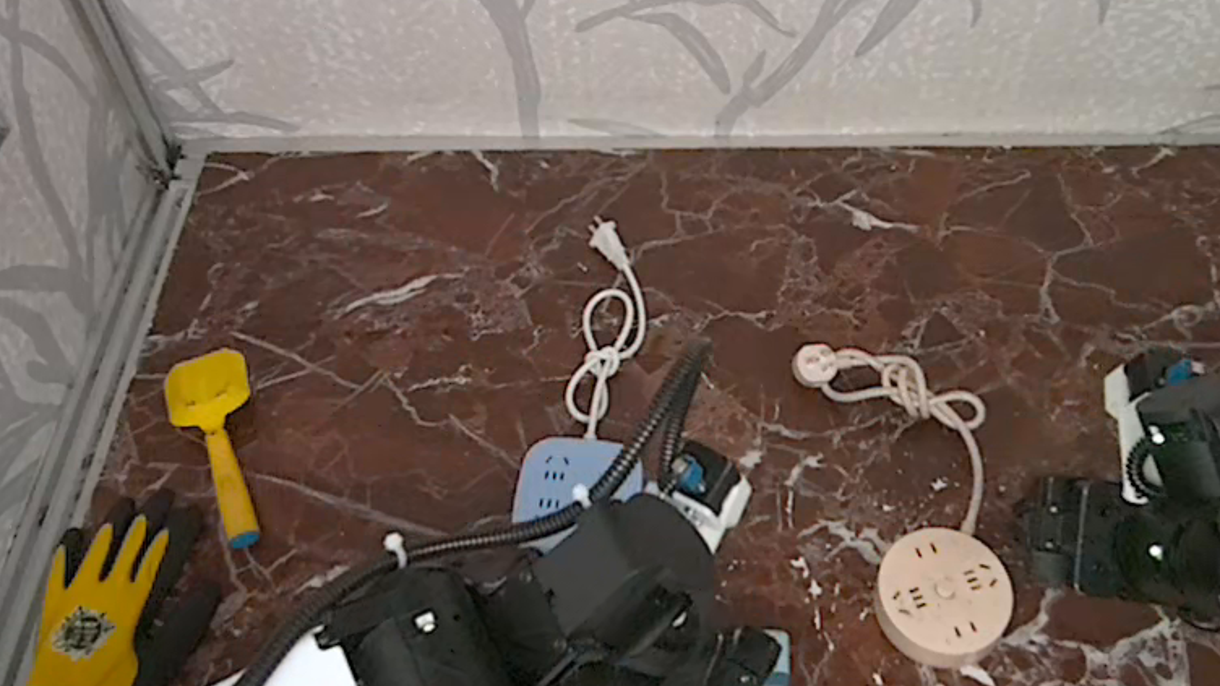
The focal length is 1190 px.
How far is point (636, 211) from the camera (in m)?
1.193
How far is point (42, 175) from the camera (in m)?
1.077
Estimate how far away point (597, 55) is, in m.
1.202
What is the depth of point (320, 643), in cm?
50.4
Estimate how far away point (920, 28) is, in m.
1.182
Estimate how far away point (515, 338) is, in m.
1.092
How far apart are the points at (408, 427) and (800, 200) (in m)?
0.444
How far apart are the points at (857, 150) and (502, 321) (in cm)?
41.5
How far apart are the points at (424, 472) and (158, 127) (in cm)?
52.0
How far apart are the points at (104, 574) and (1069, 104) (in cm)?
100.5
